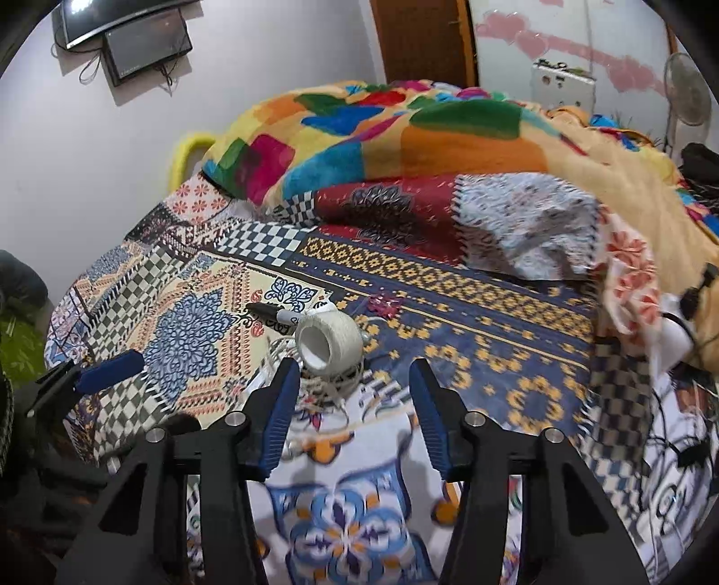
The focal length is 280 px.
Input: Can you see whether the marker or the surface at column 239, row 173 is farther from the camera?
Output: The surface at column 239, row 173.
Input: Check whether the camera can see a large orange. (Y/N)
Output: N.
